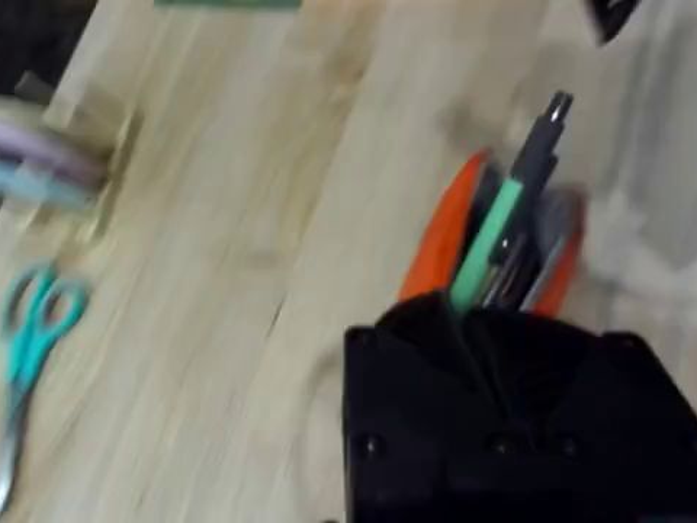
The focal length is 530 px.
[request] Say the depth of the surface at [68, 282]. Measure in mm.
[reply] Its depth is about 480mm.
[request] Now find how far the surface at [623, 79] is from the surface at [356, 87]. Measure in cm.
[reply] The distance is about 21.9cm.
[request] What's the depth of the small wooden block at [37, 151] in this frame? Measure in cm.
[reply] Approximately 41.5cm.
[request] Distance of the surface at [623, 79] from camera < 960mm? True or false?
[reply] true
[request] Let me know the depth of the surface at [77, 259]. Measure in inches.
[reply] Around 19.2in.
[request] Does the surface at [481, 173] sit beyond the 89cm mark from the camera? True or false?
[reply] false
